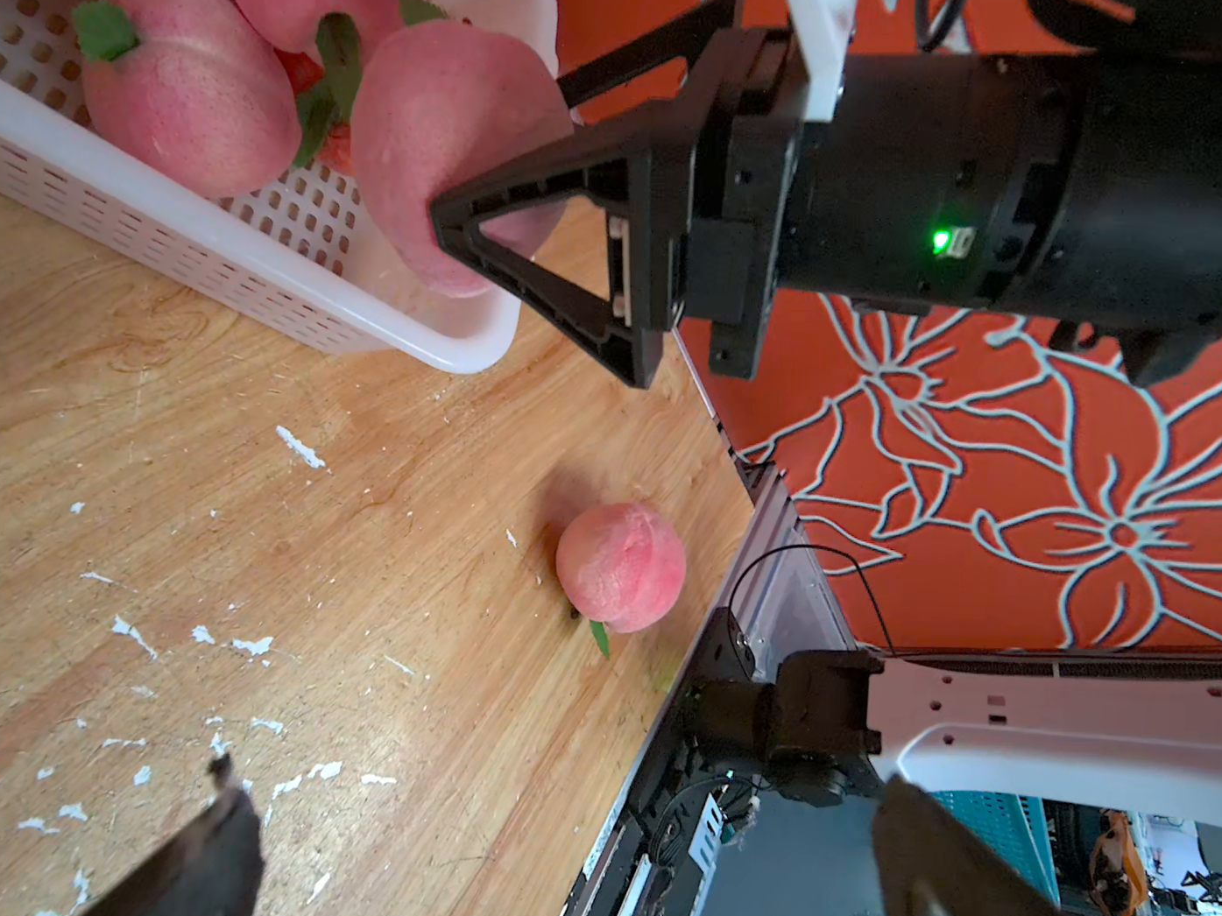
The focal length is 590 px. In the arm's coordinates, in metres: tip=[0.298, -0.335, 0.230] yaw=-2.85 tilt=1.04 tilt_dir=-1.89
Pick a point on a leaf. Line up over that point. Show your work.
Leaf: pixel (103, 25)
Going straight down, the gripper lands at: (187, 744)
Error right in the picture ≈ -0.081 m
Error up in the picture ≈ 0.223 m
Picture right, in the arm's axes = (cos(yaw), sin(yaw)) = (cos(-2.85), sin(-2.85)) = (-0.958, -0.287)
Picture up, in the arm's axes = (-sin(yaw), cos(yaw)) = (0.287, -0.958)
Move = error right × picture right + error up × picture up = -0.081 × (-0.958, -0.287) + 0.223 × (0.287, -0.958) = (0.142, -0.190) m
New position = tip + move = (0.298, -0.335) + (0.142, -0.190) = (0.440, -0.525) m
Distance to move = √(0.142² + (-0.190)²) = 0.237 m
Lined up before moving (within 0.02 m)? 0.237 ≥ 0.02, so no
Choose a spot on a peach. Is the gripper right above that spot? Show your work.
Peach: pixel (618, 551)
Going straight down, the gripper lands at: (187, 744)
Error right in the picture ≈ 0.199 m
Error up in the picture ≈ 0.094 m
Picture right, in the arm's axes = (cos(yaw), sin(yaw)) = (cos(-2.85), sin(-2.85)) = (-0.958, -0.287)
Picture up, in the arm's axes = (-sin(yaw), cos(yaw)) = (0.287, -0.958)
Move = error right × picture right + error up × picture up = 0.199 × (-0.958, -0.287) + 0.094 × (0.287, -0.958) = (-0.164, -0.147) m
New position = tip + move = (0.298, -0.335) + (-0.164, -0.147) = (0.134, -0.482) m
Distance to move = √((-0.164)² + (-0.147)²) = 0.220 m
Lined up (within 0.02 m)? 0.220 ≥ 0.02, so no
